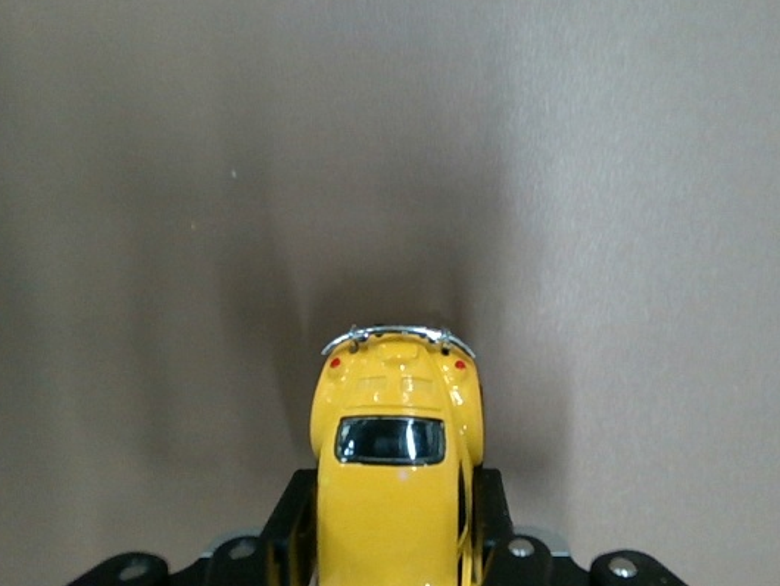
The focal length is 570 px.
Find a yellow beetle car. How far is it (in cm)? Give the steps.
Position in the image: (395, 426)
Edge pixels: (318, 478), (471, 478)
Apparent size = 471 - 318 = 153 px
True size ≈ 3.7 cm
Depth = focal length · true size / apparent size = 570 · 3.7 / 153 = 13.8 cm
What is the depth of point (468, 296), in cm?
15.8
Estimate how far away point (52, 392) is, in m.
0.167
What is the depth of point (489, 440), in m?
0.165
